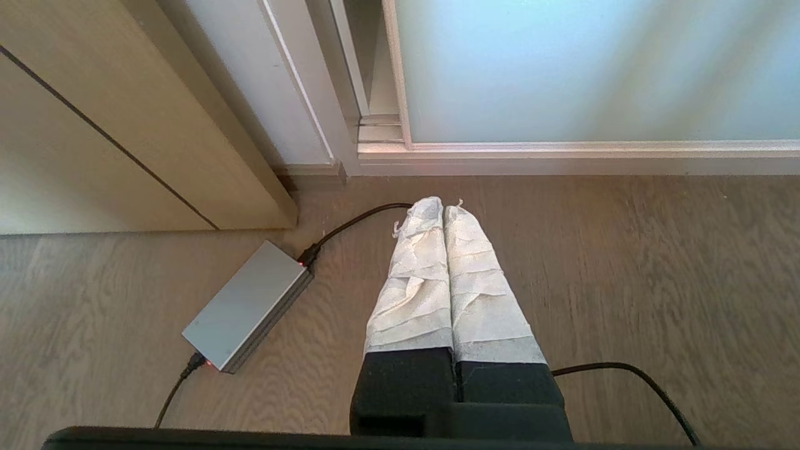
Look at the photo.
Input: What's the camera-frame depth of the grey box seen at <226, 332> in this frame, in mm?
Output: 658 mm
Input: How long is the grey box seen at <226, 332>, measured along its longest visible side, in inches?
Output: 8.0 in
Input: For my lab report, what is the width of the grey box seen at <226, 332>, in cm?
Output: 10.9 cm
